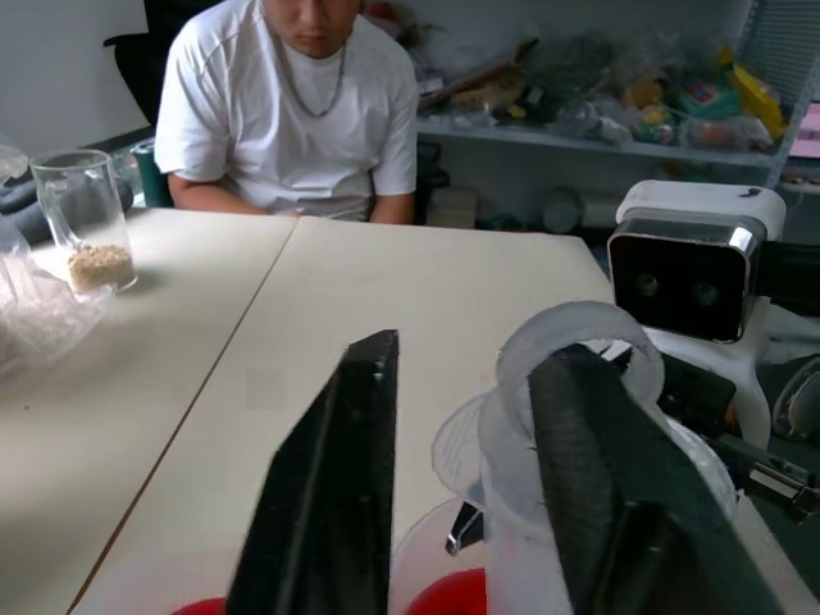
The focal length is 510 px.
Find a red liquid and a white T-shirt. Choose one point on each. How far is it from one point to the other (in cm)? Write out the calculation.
Red liquid: pixel (459, 595), depth ≈ 19.6 cm
White T-shirt: pixel (235, 127), depth ≈ 87.0 cm
Gap across the image ≈ 53.3 cm
Depth gap = 87.0 − 19.6 = 67.4 cm
Distance = √(gap across the image² + depth gap²) = √(53.3² + 67.4²) = 85.9 cm
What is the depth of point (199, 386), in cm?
37.9
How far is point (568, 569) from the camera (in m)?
0.070
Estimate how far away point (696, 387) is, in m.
0.159
